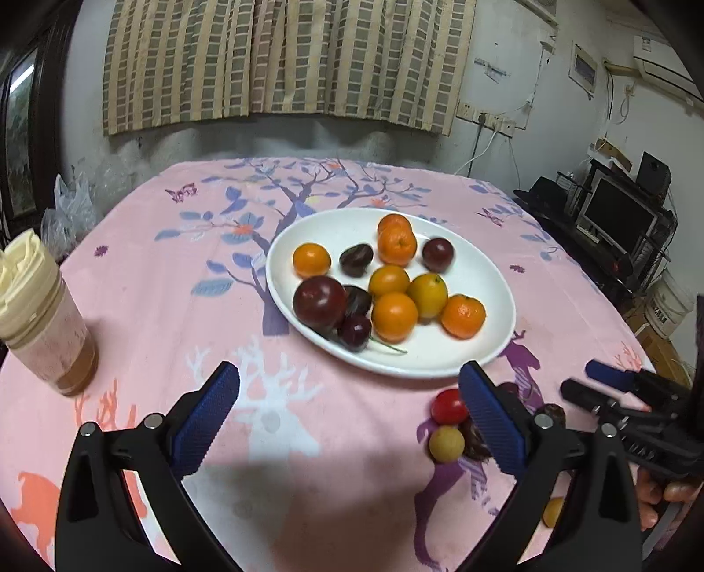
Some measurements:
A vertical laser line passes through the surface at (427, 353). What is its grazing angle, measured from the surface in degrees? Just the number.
87
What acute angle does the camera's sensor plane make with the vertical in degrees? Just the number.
41
